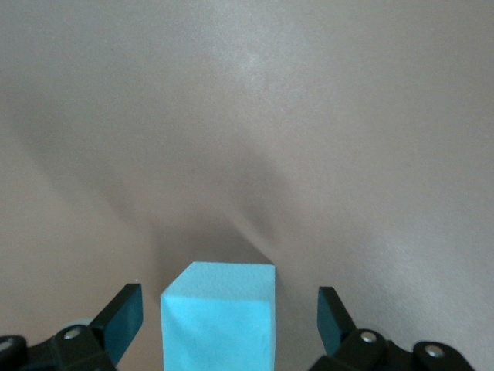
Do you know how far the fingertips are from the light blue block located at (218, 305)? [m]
0.013 metres
